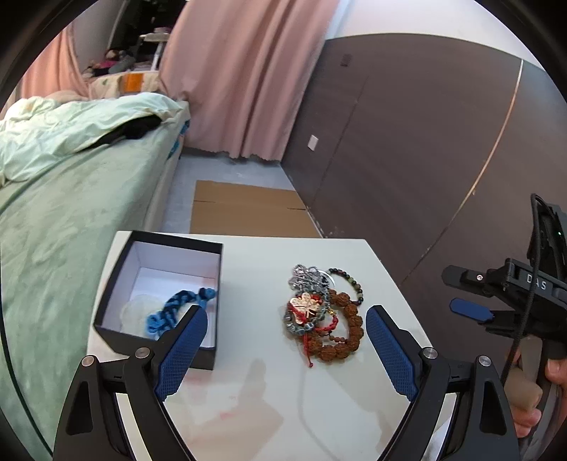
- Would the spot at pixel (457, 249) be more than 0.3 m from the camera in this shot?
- Yes
